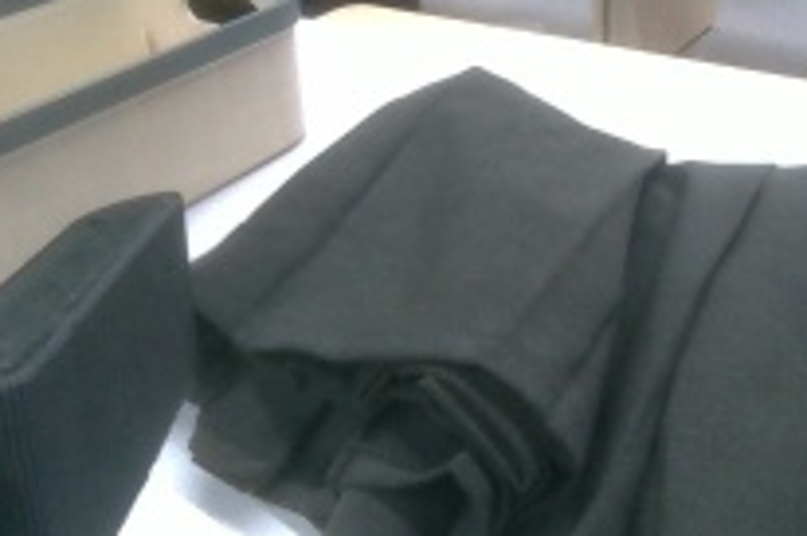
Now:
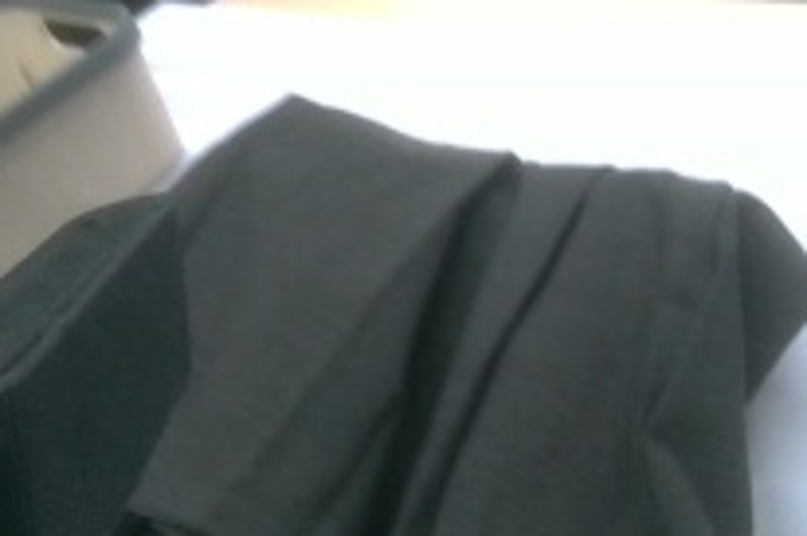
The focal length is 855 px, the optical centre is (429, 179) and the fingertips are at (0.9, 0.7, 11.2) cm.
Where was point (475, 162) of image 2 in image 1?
[642, 152]
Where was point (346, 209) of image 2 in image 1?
[547, 156]
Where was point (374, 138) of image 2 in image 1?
[556, 111]
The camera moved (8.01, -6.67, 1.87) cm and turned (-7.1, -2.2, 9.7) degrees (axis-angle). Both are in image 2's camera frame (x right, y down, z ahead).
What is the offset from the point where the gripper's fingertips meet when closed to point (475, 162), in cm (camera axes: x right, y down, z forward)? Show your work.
In image 1: (642, 152)
Lens distortion: small
Corrected for the turn = (642, 152) rotated by (7.1, 2.2, -9.7) degrees = (664, 5)
Disparity in x = 664 - 475 = 189 px
Pixels from centre = 664 - 429 = 235 px
Depth = (focal length * move right - pixels from centre * move ahead) / disparity = (855 * 8.01 - 235 * 1.87) / 189 = (6848.55 - 439.45) / 189 = 6409.1 / 189 = 33.9 cm
Right of the camera = (x - centre x) * depth / focal length = (475 - 429) * 33.9 / 855 = 1.8 cm
Down from the camera = (y - centre y) * depth / focal length = (162 - 179) * 33.9 / 855 = -0.7 cm
From the fingertips = (right, down, depth) - fingertips = (1.8, -0.7, 33.9) - (0.9, 0.7, 11.2) = (0.9, -1.4, 22.7) cm
Between the fingers? no
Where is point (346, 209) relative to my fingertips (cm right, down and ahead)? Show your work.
In image 1: (547, 156)
Lens distortion: small
Corrected for the turn = (547, 156) rotated by (7.1, 2.2, -9.7) degrees = (567, 26)
Disparity in x = 567 - 346 = 221 px
Pixels from centre = 567 - 429 = 138 px
Depth = (focal length * move right - pixels from centre * move ahead) / disparity = (855 * 8.01 - 138 * 1.87) / 221 = (6848.55 - 258.06) / 221 = 6590.49 / 221 = 29.8 cm
Right of the camera = (x - centre x) * depth / focal length = (346 - 429) * 29.8 / 855 = -2.9 cm
Down from the camera = (y - centre y) * depth / focal length = (209 - 179) * 29.8 / 855 = 1.0 cm
From the fingertips = (right, down, depth) - fingertips = (-2.9, 1.0, 29.8) - (0.9, 0.7, 11.2) = (-3.8, 0.3, 18.6) cm
Between the fingers? no
